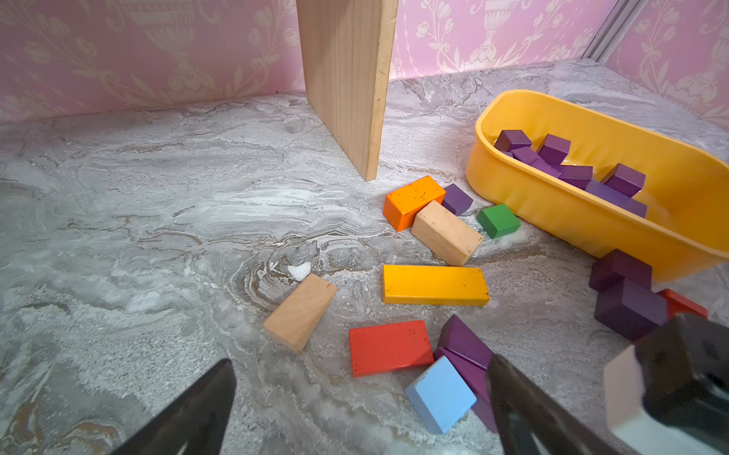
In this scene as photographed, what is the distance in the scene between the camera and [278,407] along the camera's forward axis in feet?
0.583

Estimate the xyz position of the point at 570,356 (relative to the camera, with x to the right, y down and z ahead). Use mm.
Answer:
(170, 102, 208)

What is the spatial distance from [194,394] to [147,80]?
482mm

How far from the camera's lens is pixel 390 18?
19.2 cm

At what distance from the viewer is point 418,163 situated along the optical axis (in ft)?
1.110

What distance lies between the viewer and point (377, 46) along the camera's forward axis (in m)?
0.204

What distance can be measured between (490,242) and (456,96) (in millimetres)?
290

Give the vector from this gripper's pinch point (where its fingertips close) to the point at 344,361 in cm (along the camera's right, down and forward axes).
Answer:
(-1.3, 4.9, 10.1)

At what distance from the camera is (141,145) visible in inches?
13.02

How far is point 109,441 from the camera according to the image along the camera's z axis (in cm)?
16.2

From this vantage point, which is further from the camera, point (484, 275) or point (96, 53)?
point (96, 53)

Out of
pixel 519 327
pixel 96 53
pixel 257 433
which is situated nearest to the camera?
pixel 257 433

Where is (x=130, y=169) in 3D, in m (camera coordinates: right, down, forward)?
(-0.276, -0.060, 0.304)

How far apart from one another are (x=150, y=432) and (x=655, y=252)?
344 mm

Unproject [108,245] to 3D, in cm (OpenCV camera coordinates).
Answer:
(-24.1, 2.0, 24.3)

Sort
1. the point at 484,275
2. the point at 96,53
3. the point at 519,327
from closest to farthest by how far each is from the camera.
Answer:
1. the point at 519,327
2. the point at 484,275
3. the point at 96,53

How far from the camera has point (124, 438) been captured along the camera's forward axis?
16.4 centimetres

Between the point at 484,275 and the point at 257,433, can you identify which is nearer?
the point at 257,433

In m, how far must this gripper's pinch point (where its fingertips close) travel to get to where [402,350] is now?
0.106

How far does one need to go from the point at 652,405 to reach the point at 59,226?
43.2 centimetres

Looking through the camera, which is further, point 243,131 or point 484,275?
point 243,131

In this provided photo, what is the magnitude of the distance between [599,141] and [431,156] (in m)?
0.205

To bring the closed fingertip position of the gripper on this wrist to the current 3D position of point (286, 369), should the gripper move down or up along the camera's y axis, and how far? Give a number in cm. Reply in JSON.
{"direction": "down", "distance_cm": 5.2}

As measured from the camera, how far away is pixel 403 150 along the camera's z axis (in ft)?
1.161

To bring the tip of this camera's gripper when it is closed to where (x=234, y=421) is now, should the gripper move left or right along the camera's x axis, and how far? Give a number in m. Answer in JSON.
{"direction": "left", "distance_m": 0.085}

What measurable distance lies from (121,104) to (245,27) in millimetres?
224

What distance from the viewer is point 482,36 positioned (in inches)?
20.08
